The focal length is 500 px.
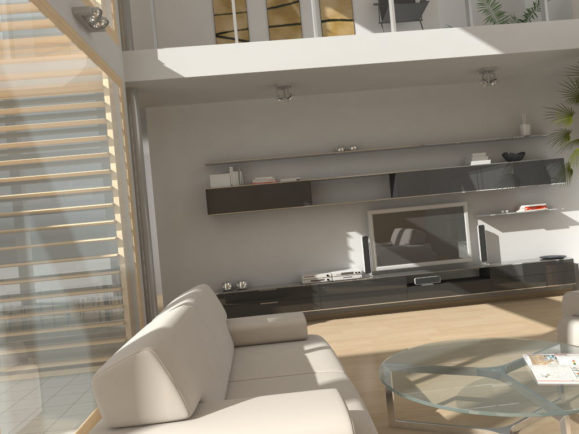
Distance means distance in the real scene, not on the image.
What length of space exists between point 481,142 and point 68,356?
205 inches

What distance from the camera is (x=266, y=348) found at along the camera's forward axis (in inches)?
124

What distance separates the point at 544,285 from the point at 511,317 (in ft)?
3.38

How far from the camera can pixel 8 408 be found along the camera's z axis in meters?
2.22

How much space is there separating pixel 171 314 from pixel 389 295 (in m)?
3.93

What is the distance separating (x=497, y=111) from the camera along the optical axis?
20.4 ft

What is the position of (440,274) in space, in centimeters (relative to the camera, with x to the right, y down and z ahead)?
(185, 70, 615)

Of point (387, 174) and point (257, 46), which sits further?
point (387, 174)

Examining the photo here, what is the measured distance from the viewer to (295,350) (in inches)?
120

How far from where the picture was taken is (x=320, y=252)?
6067 mm

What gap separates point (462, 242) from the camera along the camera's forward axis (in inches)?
239

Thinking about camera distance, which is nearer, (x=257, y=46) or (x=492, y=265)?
(x=257, y=46)

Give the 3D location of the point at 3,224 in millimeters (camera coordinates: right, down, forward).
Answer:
(-1324, 35, 2318)

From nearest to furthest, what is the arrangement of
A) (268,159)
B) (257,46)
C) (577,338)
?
(577,338) < (257,46) < (268,159)

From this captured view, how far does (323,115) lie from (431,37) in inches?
61.3

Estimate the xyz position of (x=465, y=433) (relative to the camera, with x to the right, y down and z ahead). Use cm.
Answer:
(94, 115, 267)

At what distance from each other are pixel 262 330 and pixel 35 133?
5.86 feet

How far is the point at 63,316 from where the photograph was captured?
2.90 metres

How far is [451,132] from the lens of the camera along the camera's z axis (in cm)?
617

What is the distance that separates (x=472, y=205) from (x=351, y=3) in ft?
9.48

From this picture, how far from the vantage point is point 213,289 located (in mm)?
5988

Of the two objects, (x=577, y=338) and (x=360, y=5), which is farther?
(x=360, y=5)

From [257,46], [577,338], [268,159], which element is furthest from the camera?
[268,159]
